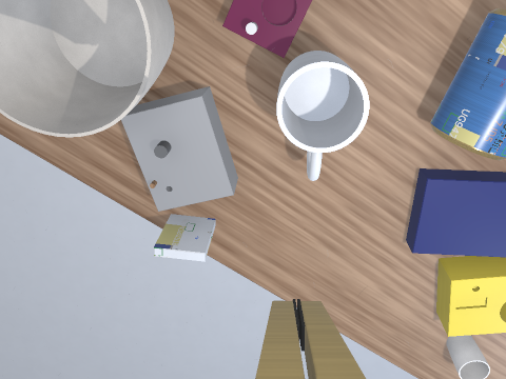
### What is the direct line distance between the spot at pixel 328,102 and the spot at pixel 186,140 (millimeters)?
About 141 mm

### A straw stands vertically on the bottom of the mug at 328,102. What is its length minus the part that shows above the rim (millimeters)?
About 75 mm

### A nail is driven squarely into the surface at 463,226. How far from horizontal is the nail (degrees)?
About 90 degrees

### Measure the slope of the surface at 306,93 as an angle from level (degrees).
About 0 degrees

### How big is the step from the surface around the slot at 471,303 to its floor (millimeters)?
About 3 mm

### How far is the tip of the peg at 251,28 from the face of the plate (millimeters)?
About 13 mm

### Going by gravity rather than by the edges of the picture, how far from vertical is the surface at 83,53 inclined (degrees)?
About 90 degrees

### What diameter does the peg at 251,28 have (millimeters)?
About 9 mm

